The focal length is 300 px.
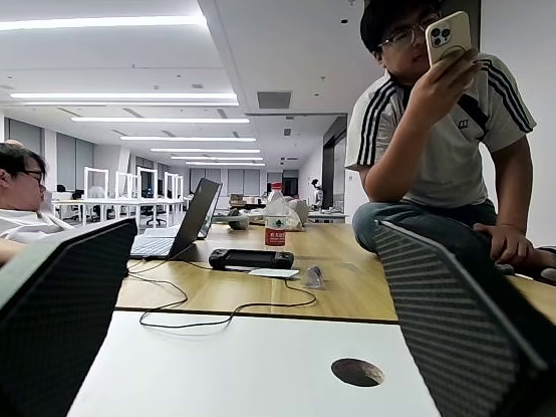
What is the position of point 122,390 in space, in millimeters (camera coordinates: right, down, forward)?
(-137, 161, 260)

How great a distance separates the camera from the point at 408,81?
0.92 metres

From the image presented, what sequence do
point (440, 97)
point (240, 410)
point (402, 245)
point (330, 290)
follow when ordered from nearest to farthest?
point (402, 245)
point (240, 410)
point (330, 290)
point (440, 97)

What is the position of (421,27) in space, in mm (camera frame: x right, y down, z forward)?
(380, -481, 839)

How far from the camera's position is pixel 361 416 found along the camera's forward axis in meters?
0.24

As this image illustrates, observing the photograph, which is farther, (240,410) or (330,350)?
(330,350)

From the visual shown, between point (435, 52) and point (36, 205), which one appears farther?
point (36, 205)

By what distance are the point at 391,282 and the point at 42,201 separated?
1.25 metres

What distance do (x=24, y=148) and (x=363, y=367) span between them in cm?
119.3

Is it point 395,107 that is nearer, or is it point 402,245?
point 402,245

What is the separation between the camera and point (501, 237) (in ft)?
2.67

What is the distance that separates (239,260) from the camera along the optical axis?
2.330 ft

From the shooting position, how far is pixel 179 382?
0.28 meters

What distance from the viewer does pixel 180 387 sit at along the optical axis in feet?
0.88

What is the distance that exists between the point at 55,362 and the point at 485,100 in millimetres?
1148

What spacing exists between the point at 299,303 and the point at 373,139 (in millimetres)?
624

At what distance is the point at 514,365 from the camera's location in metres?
0.05

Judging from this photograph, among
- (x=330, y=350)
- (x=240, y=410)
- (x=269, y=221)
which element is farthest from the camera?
(x=269, y=221)

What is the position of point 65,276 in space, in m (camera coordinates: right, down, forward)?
(-0.045, 0.015, 0.063)

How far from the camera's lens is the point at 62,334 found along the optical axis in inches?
2.44

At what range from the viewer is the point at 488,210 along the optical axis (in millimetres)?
1036

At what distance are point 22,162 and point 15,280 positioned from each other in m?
1.18

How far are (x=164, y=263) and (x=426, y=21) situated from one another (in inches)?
36.74
